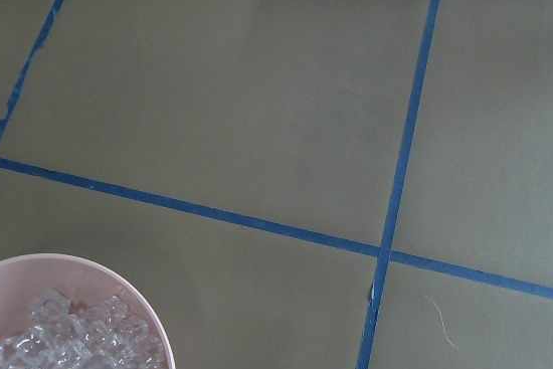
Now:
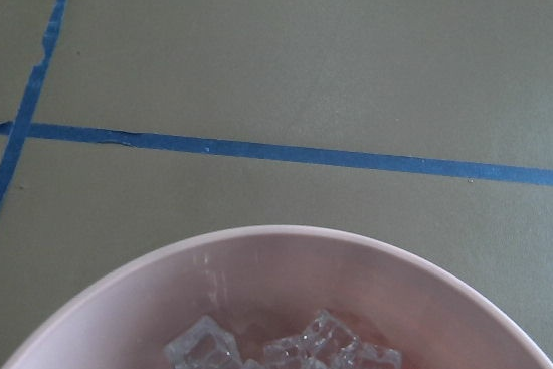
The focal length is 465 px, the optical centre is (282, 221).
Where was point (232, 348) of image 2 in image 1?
[66, 307]
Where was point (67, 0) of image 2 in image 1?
[27, 74]
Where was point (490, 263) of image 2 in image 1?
[241, 280]
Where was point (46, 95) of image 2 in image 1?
[4, 139]
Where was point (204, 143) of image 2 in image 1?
[91, 182]
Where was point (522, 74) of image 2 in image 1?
[301, 161]
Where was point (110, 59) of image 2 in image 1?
[46, 120]
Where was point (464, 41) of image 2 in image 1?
[271, 133]
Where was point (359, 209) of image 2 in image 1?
[173, 236]
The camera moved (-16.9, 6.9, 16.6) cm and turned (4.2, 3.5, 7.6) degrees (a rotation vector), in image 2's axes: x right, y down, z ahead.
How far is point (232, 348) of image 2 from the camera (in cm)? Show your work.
In image 1: (66, 307)
Lens distortion: small
Without the rotation = (66, 307) rotated by (-4.2, -3.5, -7.6) degrees = (42, 377)
Parallax in x = 42 - 232 = -190 px
Pixels from centre = 42 - 282 = -240 px
Depth = (focal length * move right - pixels from centre * move ahead) / parallax = (465 * (-16.9) - (-240) * 16.6) / (-190) = (-7858.5 - (-3984)) / (-190) = -3874.5 / (-190) = 20.4 cm
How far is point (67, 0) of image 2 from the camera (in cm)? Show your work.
In image 1: (27, 74)
Lens distortion: small
Without the rotation = (27, 74) rotated by (-4.2, -3.5, -7.6) degrees = (-22, 143)
Parallax in y = 143 - 0 = 143 px
Pixels from centre = 143 - 221 = -78 px
Depth = (focal length * move down - pixels from centre * move ahead) / parallax = (465 * 6.9 - (-78) * 16.6) / 143 = (3208.5 - (-1294.8)) / 143 = 4503.3 / 143 = 31.5 cm
